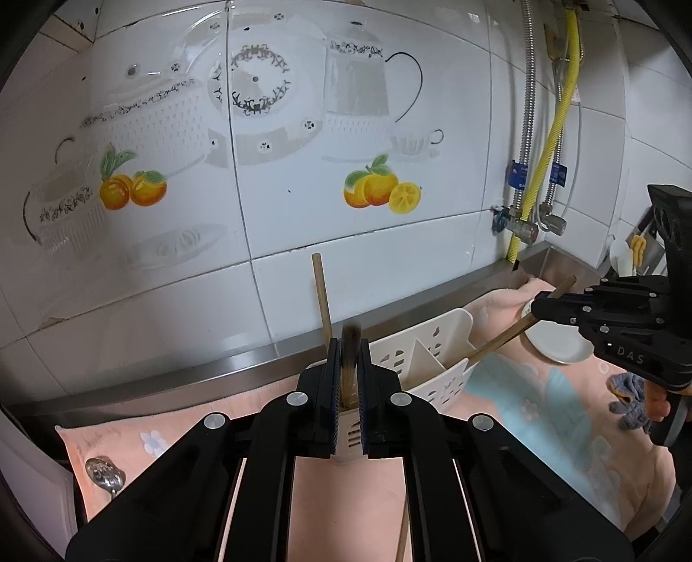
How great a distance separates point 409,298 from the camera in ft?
1.198

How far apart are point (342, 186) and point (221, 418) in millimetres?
226

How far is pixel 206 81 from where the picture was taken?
0.468 ft

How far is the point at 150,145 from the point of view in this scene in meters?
0.147

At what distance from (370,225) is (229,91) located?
0.195 metres

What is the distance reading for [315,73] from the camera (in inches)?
6.98

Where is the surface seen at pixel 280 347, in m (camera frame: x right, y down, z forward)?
(-0.077, 0.077, 0.291)

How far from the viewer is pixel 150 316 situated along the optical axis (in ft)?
0.692

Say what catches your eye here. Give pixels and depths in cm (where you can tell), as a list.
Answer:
- metal spoon [104, 474]
- white slotted utensil caddy [432, 346]: 30.8 cm

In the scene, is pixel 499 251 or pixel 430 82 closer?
pixel 430 82

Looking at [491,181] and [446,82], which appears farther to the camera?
[491,181]

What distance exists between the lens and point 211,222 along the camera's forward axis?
20.4cm

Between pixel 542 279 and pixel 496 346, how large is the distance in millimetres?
456

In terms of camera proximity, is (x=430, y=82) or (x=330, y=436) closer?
(x=330, y=436)

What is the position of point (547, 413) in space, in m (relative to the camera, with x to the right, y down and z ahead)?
(0.308, 0.206, 0.286)

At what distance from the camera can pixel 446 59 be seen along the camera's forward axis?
0.214m

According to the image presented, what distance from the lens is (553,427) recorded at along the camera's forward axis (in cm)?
26.3

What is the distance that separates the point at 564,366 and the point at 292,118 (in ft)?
1.822
